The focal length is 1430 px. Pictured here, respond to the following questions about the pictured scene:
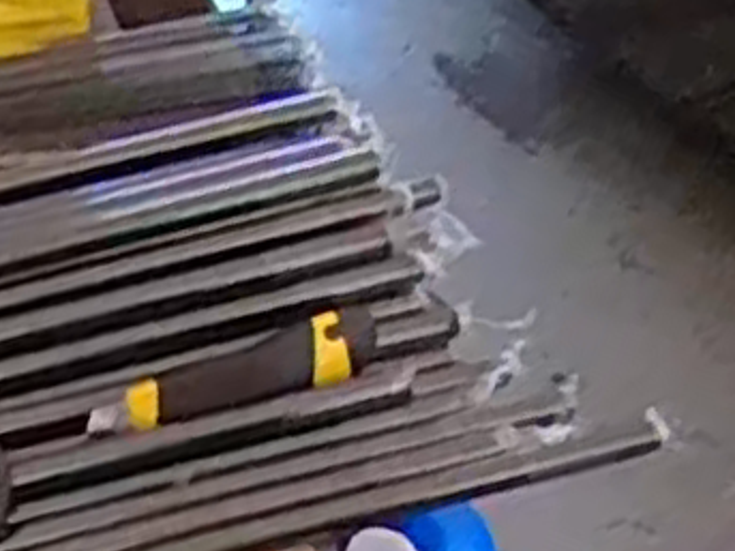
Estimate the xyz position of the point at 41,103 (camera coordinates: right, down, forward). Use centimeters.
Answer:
(-24.2, -12.7, 105.7)

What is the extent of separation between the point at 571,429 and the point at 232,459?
0.176m

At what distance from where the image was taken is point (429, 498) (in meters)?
0.733

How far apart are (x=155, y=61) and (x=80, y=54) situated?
5.7 cm

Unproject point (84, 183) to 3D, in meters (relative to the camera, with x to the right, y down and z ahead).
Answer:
(-0.166, -0.054, 0.837)

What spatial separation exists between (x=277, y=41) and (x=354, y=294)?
329 millimetres

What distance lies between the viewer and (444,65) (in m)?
2.688

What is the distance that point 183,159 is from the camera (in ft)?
2.811

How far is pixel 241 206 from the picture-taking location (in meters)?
0.818

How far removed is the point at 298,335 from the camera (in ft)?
2.491

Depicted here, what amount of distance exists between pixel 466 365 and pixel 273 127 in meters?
0.199

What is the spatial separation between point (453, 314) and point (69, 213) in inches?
8.88

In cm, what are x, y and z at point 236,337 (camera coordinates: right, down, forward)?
(-7.1, 3.4, 77.2)

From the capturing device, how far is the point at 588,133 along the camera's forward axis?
258.3cm

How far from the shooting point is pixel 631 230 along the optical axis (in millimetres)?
2553

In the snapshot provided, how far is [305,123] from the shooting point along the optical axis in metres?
0.882

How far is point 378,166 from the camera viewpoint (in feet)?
2.750

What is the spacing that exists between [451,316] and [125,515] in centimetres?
22.0
